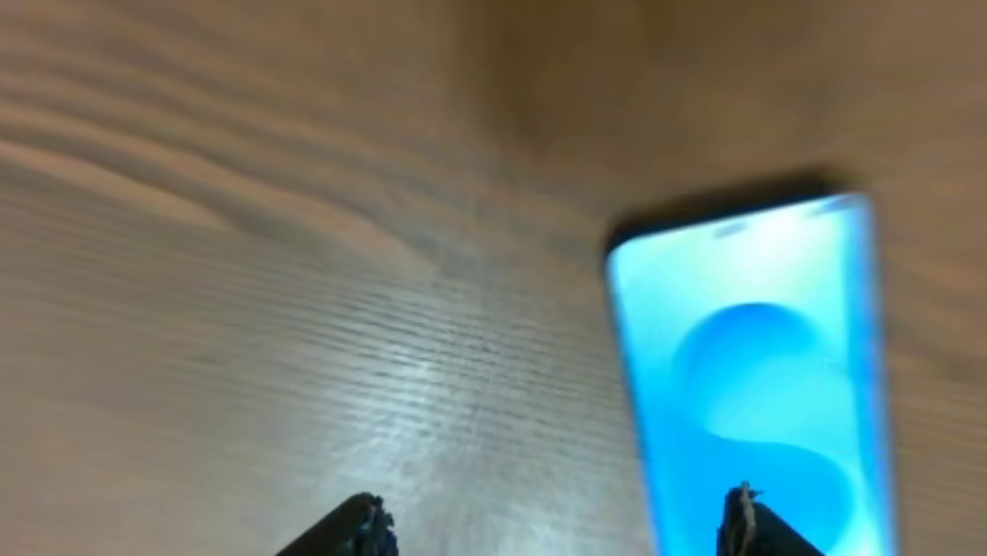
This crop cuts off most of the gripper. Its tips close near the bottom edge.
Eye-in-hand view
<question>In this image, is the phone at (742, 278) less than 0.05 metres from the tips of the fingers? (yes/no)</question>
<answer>No.</answer>
